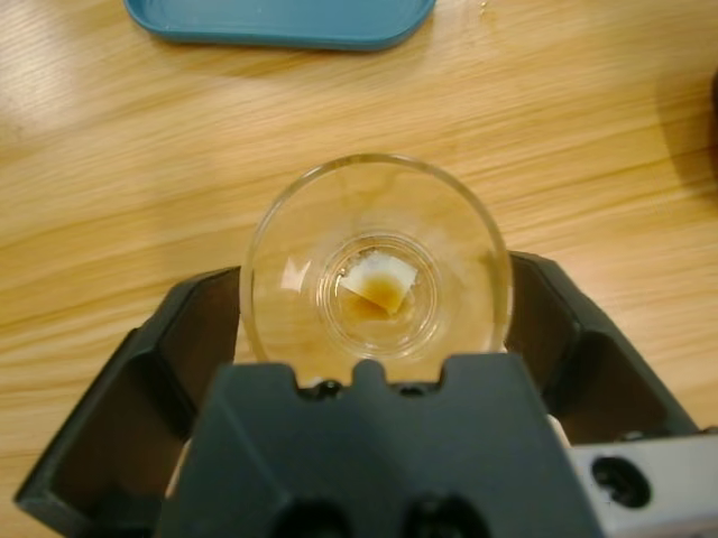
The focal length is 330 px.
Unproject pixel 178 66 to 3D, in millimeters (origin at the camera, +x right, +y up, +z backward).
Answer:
(-103, 123, -182)

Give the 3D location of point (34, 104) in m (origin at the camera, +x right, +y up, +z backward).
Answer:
(-0.195, 0.109, -0.187)

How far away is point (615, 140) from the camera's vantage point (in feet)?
0.539

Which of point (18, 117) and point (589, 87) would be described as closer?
point (589, 87)

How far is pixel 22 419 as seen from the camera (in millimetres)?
180

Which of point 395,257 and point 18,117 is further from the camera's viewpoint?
point 18,117

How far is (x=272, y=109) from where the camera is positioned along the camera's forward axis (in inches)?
6.97

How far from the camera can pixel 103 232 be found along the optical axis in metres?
0.181

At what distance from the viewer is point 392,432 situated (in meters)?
0.048

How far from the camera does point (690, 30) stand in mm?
163

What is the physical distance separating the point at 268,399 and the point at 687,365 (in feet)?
0.659

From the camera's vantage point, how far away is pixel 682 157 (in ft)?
0.530

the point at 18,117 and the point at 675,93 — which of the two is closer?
the point at 675,93

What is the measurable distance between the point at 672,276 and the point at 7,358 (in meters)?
0.356

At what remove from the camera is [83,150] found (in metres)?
0.184

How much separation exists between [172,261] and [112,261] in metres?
0.034

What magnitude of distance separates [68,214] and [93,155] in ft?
0.118
